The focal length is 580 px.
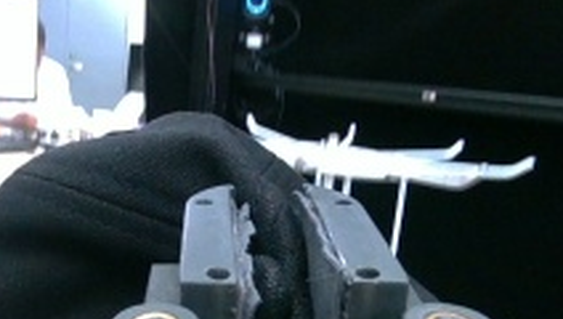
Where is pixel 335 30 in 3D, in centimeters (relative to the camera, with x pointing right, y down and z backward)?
(12.9, -32.0, -149.7)

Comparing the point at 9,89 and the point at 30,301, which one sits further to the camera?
the point at 9,89

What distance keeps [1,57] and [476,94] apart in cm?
140.2

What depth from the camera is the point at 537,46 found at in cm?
122.6

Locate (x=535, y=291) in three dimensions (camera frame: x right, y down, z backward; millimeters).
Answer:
(511, 271, -1227)

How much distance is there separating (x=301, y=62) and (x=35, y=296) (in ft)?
4.779

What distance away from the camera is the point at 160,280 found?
0.298 ft

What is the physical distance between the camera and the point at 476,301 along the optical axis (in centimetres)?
129.2

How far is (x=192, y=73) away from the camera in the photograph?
157.1cm

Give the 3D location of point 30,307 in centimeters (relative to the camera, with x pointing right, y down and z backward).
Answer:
(-6.4, 3.8, -13.8)

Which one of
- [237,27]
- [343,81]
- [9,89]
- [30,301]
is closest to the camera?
[30,301]

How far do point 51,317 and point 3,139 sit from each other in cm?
188.3

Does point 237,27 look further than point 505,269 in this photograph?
Yes

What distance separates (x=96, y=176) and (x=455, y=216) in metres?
1.244

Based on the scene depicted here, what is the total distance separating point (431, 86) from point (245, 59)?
525mm

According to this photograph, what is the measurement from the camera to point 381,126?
1.416m

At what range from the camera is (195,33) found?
155.2cm

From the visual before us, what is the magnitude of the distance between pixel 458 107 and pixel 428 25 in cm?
20.4

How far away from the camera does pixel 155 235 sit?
5.64 inches

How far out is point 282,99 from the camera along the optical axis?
5.157 ft

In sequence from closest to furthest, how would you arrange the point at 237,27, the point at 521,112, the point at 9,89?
the point at 521,112, the point at 237,27, the point at 9,89

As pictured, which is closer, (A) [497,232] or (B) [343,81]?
(A) [497,232]

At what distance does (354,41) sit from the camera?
57.83 inches
